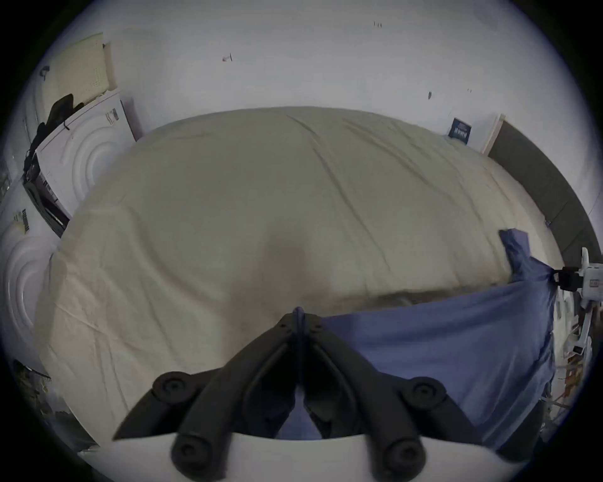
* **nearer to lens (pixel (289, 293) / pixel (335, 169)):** pixel (289, 293)
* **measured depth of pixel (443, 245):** 207 mm
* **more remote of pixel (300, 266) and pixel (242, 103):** pixel (242, 103)
